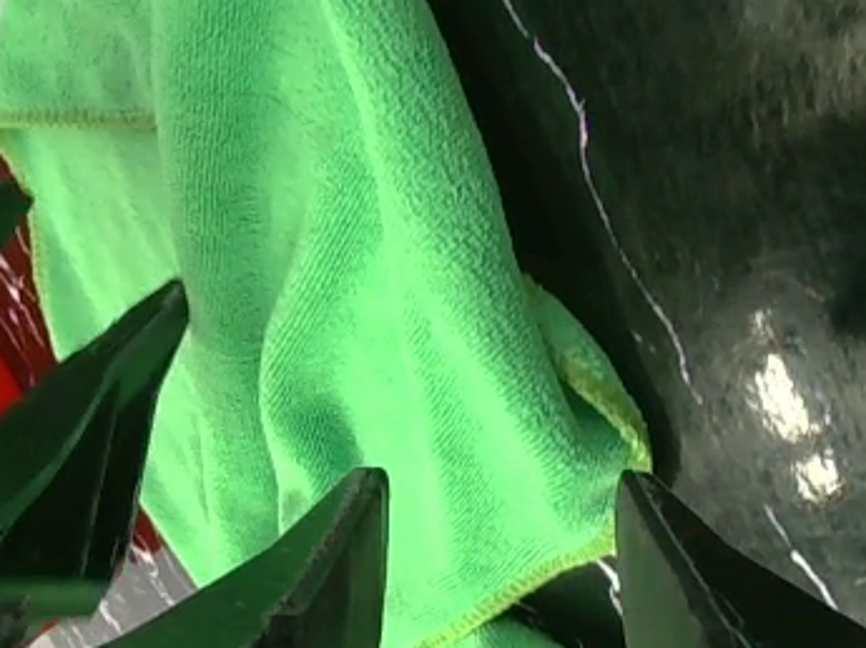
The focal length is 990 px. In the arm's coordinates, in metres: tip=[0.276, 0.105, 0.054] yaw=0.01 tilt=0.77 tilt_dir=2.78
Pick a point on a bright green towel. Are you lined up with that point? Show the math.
Bright green towel: at (227, 101)
Where the gripper would land if lowered straight down: (671, 364)
Offset right in the image ≈ -0.108 m
Offset up in the image ≈ 0.026 m
Image right, in the arm's axes = (cos(yaw), sin(yaw)) = (cos(0.01), sin(0.01)) = (1.000, 0.010)
Image up, in the arm's axes = (-sin(yaw), cos(yaw)) = (-0.010, 1.000)
Move = offset right · image right + offset up · image up = -0.108 · (1.000, 0.010) + 0.026 · (-0.010, 1.000) = (-0.108, 0.025) m
Target = tip + move = (0.276, 0.105) + (-0.108, 0.025) = (0.168, 0.130) m
Length of the move = √((-0.108)² + 0.025²) = 0.111 m
Lined up (within 0.02 m)? 0.111 ≥ 0.02, so no
